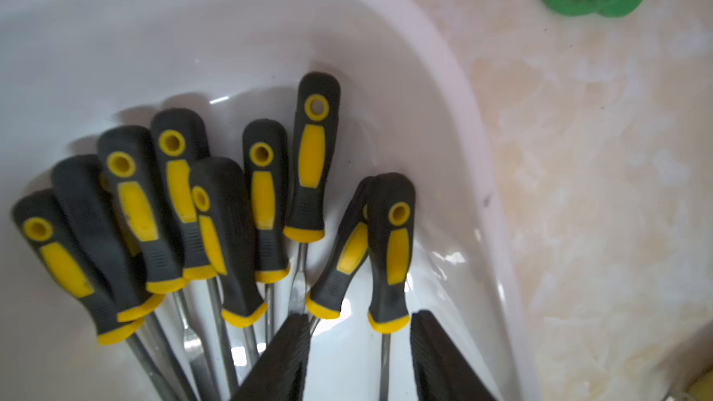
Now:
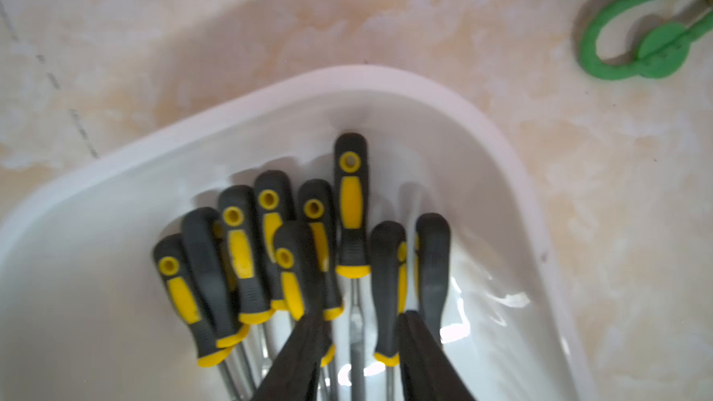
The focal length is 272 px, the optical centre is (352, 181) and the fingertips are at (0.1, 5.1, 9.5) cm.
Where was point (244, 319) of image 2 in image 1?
[153, 289]
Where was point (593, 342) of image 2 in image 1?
[529, 287]
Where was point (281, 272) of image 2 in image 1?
[199, 217]
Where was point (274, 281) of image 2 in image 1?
[186, 243]
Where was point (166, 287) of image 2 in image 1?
[39, 256]
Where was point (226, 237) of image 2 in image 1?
[117, 191]
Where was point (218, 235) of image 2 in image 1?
[106, 189]
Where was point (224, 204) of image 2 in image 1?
[108, 149]
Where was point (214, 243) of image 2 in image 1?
[102, 199]
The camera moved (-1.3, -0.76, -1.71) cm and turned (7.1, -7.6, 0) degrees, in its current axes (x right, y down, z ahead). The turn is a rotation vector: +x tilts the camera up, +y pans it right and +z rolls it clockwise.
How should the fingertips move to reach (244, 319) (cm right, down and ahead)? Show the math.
Same point in image 1: (153, 289)
Lens distortion: small
Corrected for the turn = (153, 289) rotated by (-7.1, 7.6, 0) degrees = (195, 319)
Shift in x = 195 - 244 = -49 px
Pixels from centre = 195 - 352 = -157 px
Depth = (focal length * move right - pixels from centre * move ahead) / shift = (272 * (-1.3) - (-157) * (-1.71)) / (-49) = (-353.6 - 268.47) / (-49) = -622.07 / (-49) = 12.7 cm
Right of the camera: about -5.1 cm
Down from the camera: about 6.0 cm
From the fingertips = (right, down, depth) - fingertips = (-5.1, 6.0, 12.7) - (0.1, 5.1, 9.5) = (-5.2, 0.9, 3.2) cm
Between the fingers? no
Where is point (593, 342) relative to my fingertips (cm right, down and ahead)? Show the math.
Same point in image 1: (529, 287)
Lens distortion: small
Corrected for the turn = (529, 287) rotated by (-7.1, 7.6, 0) degrees = (600, 343)
Shift in x = 600 - 593 = 7 px, too small to triangulate
Depth by eye: about 13.8 cm
Right of the camera: about 12.3 cm
Down from the camera: about 7.6 cm
From the fingertips = (right, down, depth) - fingertips = (12.3, 7.6, 13.8) - (0.1, 5.1, 9.5) = (12.2, 2.5, 4.3) cm
Between the fingers? no
